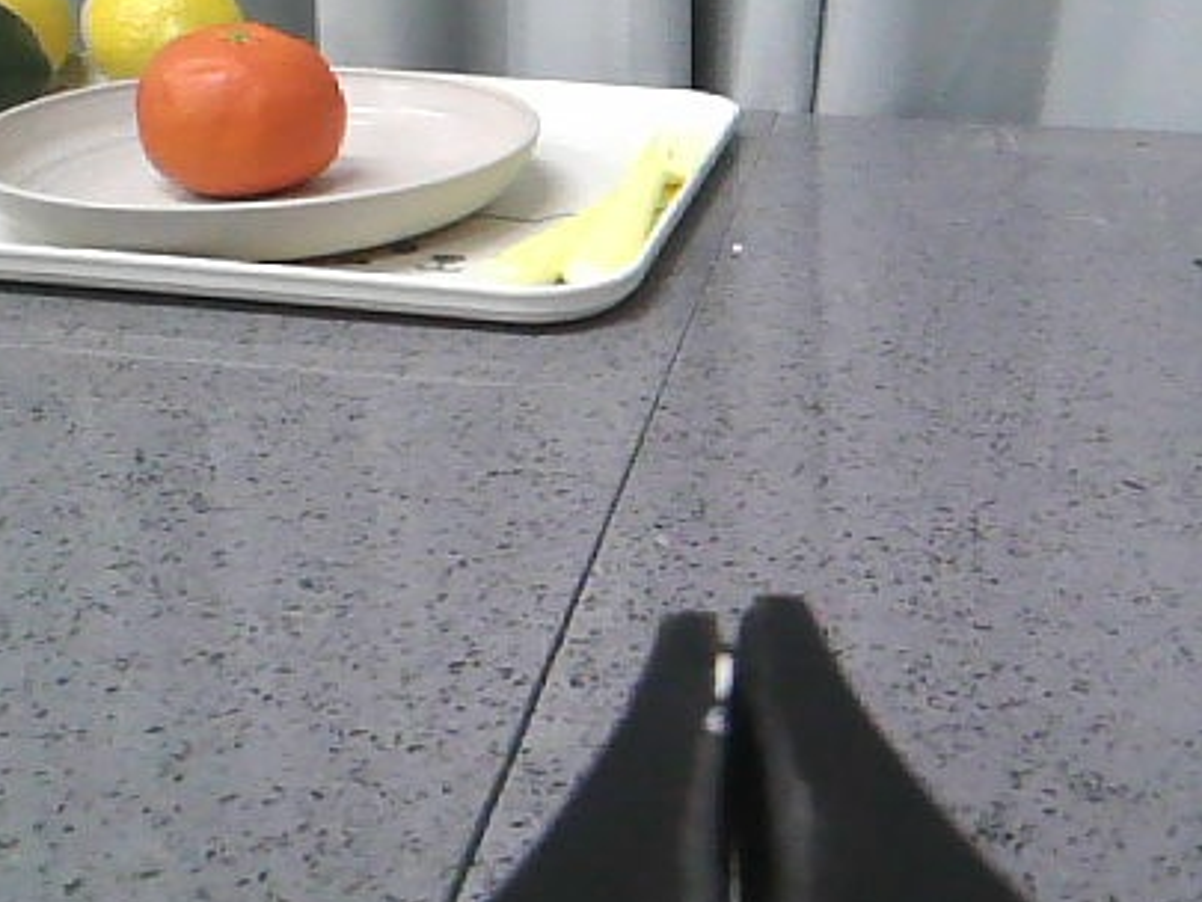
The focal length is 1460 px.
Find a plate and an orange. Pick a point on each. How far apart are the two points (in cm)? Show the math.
Plate: at (431, 143), depth ≈ 60.2 cm
Orange: at (241, 99), depth ≈ 50.5 cm
Gap in the image plane ≈ 4.6 cm
Depth gap = 60.2 - 50.5 = 9.7 cm
Total distance = sqrt(gap in the image plane^2 + depth gap^2) = sqrt(4.6^2 + 9.7^2) = 10.7 cm
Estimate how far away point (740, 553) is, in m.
0.321
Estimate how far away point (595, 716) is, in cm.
26.6
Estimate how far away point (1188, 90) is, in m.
0.693
